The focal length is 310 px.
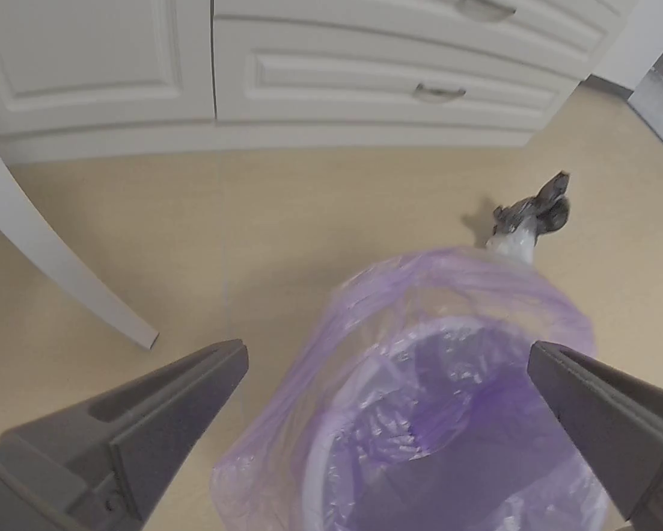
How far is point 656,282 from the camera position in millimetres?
603

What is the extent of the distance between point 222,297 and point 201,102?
296mm

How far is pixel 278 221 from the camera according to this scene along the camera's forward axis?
0.511 meters

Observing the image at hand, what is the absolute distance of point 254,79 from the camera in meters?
0.415

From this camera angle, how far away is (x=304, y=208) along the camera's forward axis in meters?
0.530

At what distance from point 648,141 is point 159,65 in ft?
7.215

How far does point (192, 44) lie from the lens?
340 millimetres

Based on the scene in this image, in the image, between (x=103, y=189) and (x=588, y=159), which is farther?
(x=588, y=159)

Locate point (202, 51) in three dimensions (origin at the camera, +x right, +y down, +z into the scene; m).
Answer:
(-0.190, -0.280, 0.354)

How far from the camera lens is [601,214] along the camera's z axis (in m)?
0.680

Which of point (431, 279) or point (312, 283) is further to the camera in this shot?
point (312, 283)

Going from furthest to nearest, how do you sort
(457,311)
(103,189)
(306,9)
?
(103,189) > (306,9) > (457,311)

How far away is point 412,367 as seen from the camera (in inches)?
8.60

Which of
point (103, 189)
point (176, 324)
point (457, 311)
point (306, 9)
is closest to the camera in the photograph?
point (457, 311)

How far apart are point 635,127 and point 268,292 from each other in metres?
2.093

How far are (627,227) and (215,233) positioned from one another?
108.6 centimetres

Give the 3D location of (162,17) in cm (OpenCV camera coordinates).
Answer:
(-23.1, -29.4, 29.6)

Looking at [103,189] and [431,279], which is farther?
[103,189]

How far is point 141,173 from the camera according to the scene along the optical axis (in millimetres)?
497

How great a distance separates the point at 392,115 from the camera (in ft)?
1.778

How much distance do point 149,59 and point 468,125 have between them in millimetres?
636

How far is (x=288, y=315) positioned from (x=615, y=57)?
6.651ft

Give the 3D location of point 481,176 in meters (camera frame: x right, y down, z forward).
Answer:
(0.349, -0.201, 0.651)
